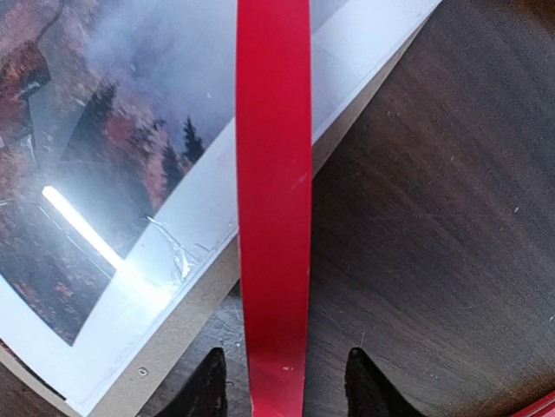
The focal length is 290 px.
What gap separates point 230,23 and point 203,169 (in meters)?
0.053

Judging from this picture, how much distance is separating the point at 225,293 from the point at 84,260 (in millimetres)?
61

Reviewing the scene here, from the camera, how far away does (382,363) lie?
126 millimetres

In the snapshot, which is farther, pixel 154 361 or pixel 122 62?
pixel 154 361

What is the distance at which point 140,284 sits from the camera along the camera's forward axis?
0.344ft

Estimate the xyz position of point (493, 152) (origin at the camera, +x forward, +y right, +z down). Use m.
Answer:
(0.108, 0.096, -0.024)

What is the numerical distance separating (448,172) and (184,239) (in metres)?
0.108

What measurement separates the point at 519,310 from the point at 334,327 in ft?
0.402

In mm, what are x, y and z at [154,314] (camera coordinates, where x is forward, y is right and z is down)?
(108, -52, 44)

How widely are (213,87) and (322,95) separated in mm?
37

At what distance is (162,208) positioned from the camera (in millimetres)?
99

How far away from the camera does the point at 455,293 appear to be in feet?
0.395

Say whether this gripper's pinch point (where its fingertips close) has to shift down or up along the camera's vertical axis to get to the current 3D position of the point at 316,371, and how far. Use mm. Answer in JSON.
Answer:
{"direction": "down", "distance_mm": 22}

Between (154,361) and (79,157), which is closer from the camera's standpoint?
(79,157)

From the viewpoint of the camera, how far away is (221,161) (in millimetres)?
97

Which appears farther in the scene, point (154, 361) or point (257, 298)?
point (154, 361)

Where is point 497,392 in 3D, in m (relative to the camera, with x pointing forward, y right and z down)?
(0.146, 0.159, 0.137)

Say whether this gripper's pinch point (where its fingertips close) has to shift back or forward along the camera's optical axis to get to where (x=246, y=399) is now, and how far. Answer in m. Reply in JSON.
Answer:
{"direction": "forward", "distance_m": 0.030}

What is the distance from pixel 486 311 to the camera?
0.126 meters

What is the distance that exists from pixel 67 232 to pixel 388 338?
5.89 inches

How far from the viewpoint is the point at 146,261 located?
103 millimetres

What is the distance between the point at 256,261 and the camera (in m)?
0.081

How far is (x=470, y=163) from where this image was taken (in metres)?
0.108

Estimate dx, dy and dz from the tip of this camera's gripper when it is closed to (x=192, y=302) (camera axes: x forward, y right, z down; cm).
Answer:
(1.6, -3.7, -1.7)

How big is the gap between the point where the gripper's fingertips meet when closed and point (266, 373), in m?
0.008
